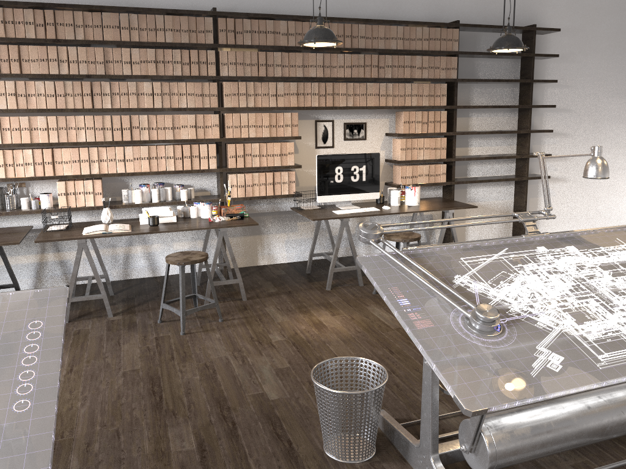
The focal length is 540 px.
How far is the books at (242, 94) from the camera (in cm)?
496.1
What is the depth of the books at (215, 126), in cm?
492.5
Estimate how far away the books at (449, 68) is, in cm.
561.5
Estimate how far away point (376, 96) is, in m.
5.356
